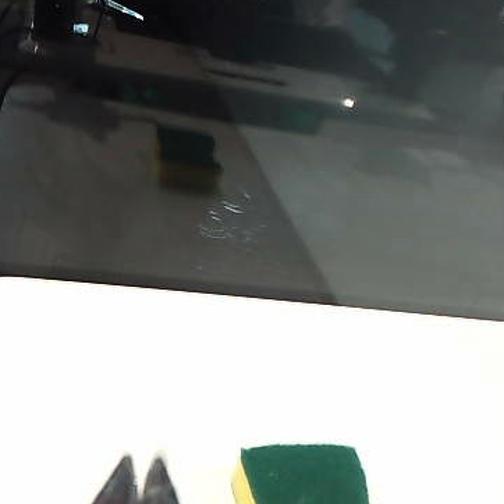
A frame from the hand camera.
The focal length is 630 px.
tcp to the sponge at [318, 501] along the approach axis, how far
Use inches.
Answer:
around 5.8 inches
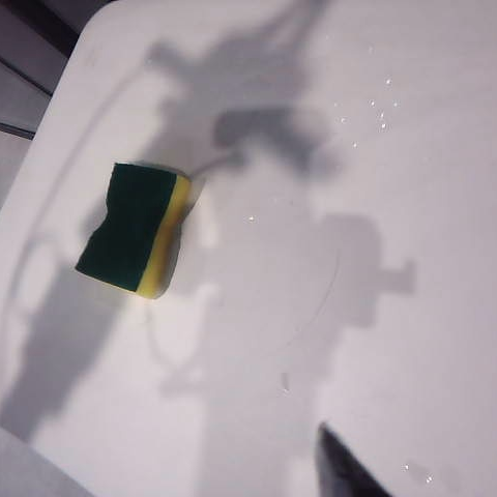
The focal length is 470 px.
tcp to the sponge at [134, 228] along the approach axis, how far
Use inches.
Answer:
around 10.9 inches
